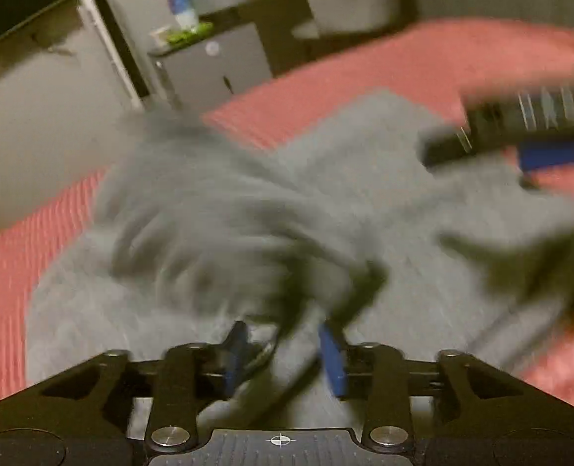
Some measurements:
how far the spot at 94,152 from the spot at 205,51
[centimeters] 84 cm
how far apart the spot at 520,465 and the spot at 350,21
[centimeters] 155 cm
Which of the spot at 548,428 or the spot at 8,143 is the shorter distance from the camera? the spot at 548,428
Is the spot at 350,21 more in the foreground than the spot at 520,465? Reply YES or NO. NO
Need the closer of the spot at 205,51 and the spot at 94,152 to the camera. the spot at 205,51
